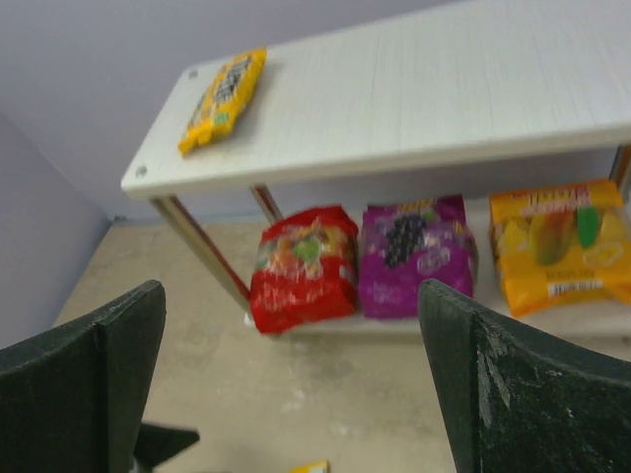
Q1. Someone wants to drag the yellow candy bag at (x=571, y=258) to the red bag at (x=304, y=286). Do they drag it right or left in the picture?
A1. left

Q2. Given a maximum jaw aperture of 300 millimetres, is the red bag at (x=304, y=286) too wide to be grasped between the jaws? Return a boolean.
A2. false

